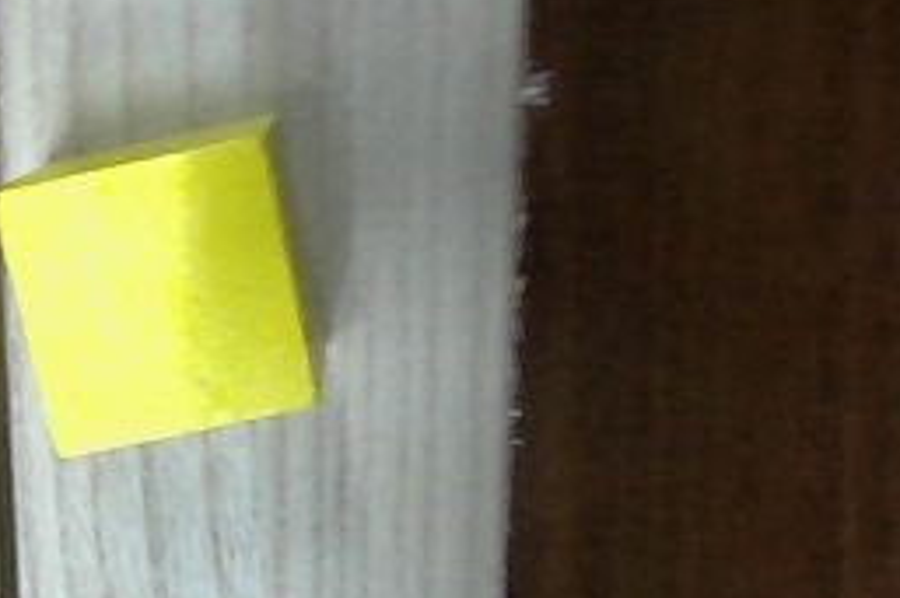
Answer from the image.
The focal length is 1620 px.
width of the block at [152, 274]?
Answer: About 5.0 centimetres across.
